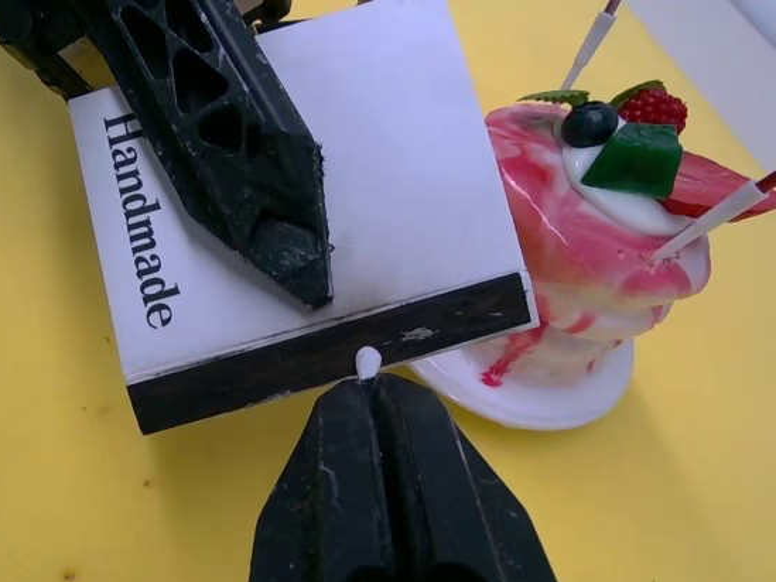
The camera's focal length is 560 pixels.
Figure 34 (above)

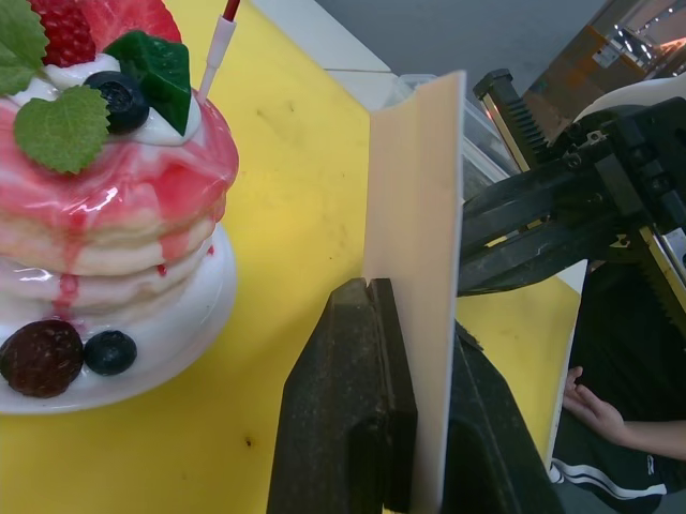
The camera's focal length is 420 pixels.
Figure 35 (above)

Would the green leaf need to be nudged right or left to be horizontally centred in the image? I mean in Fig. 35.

right

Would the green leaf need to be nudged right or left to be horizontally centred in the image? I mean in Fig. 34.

left

